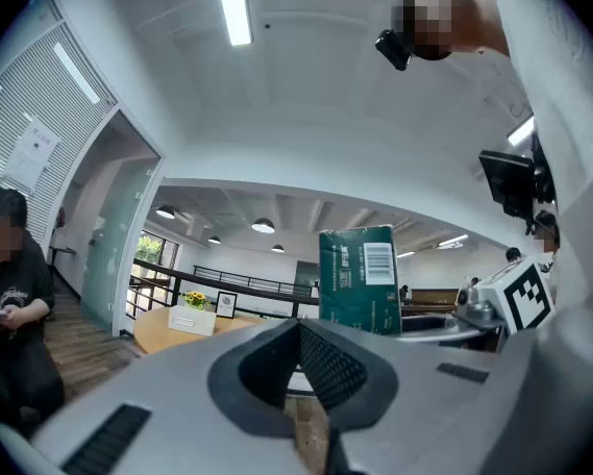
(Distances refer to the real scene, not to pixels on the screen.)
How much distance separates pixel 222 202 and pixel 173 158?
3.00m

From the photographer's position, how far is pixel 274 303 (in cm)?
549.9

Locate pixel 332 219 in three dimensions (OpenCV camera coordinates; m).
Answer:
(1.285, -0.649, 5.450)

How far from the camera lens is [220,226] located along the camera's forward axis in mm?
6308

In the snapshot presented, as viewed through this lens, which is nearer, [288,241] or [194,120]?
[194,120]

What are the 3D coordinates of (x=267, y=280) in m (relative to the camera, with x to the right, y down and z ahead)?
(-1.175, 1.738, 6.110)

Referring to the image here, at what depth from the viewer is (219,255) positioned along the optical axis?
6.16m

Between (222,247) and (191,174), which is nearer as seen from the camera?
(191,174)

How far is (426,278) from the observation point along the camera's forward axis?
5211 mm

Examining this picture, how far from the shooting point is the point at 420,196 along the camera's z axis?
1.66 m

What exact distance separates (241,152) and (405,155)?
7.096ft

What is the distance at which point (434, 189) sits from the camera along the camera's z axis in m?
1.70

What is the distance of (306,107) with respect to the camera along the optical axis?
1890mm

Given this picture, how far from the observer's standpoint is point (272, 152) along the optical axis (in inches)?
67.46

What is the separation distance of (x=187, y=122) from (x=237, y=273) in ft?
17.99

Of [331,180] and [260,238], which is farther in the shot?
[260,238]

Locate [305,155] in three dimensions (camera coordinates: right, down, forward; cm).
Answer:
(10.8, -94.9, 170.9)

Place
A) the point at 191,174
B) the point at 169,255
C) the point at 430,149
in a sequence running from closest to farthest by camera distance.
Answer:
the point at 191,174
the point at 430,149
the point at 169,255

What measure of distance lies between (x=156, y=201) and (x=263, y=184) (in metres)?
4.45

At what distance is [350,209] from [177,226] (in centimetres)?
559.6

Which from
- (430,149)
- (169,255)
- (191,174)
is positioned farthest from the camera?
(169,255)

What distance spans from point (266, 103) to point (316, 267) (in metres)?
5.86

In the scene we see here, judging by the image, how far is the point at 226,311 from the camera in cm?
100.6
